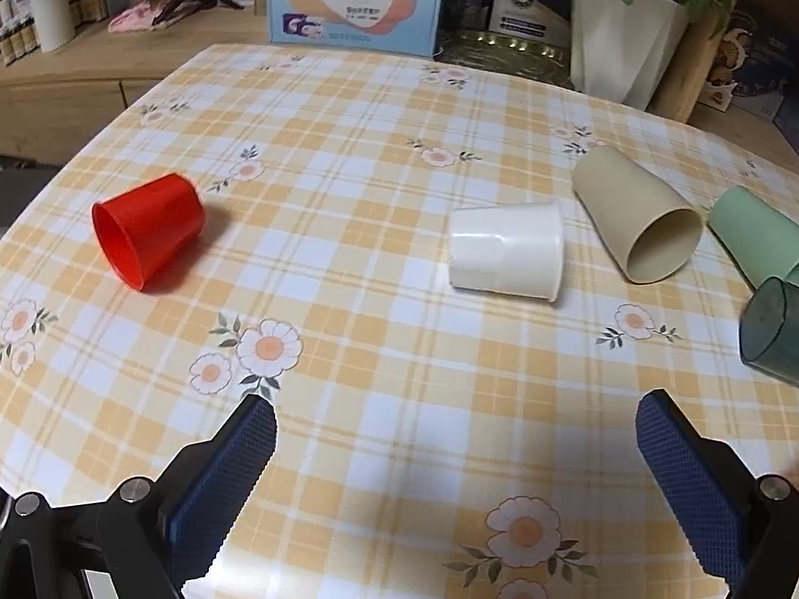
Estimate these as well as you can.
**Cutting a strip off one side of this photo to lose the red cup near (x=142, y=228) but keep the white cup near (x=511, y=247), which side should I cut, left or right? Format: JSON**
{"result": "left"}

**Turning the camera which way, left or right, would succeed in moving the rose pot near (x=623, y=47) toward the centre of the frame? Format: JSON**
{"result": "right"}

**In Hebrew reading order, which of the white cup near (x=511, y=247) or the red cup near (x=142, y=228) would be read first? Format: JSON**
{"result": "the white cup"}

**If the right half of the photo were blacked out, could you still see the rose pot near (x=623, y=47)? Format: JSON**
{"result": "no"}

